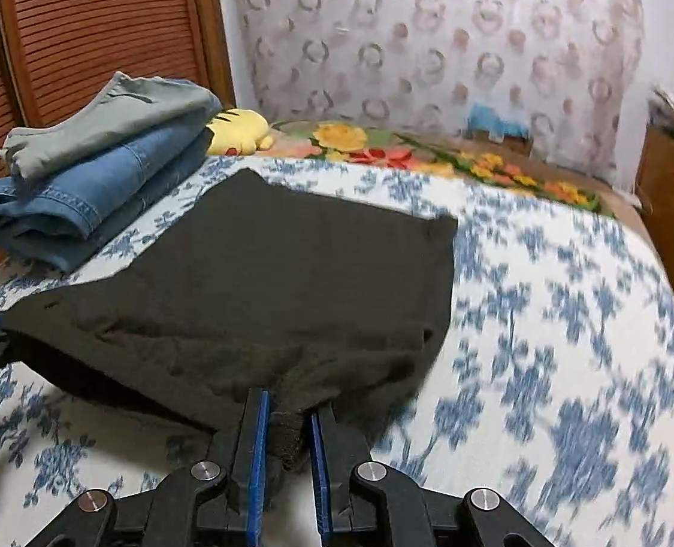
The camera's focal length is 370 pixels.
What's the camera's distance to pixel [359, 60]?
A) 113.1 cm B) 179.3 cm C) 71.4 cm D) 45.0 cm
B
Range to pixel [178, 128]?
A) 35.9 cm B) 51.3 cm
A
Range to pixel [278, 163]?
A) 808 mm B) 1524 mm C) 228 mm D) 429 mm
D
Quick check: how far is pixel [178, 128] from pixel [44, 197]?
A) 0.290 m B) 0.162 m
B
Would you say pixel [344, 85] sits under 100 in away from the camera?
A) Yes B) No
A
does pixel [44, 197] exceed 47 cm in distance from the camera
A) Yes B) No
B
